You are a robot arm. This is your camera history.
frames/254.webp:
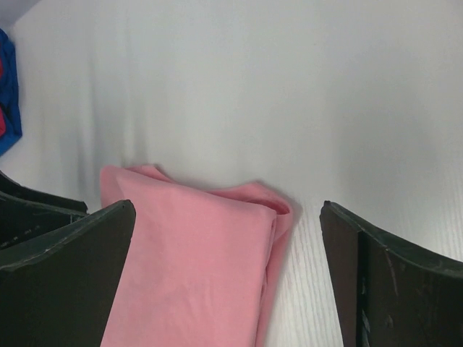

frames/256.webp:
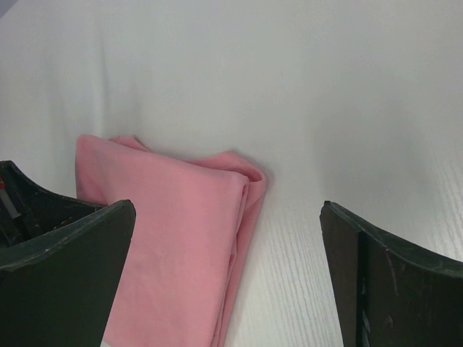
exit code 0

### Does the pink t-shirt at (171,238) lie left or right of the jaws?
left

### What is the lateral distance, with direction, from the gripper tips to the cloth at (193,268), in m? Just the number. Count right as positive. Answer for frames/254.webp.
-0.04

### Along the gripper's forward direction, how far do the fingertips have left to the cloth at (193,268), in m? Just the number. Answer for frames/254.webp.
0.05

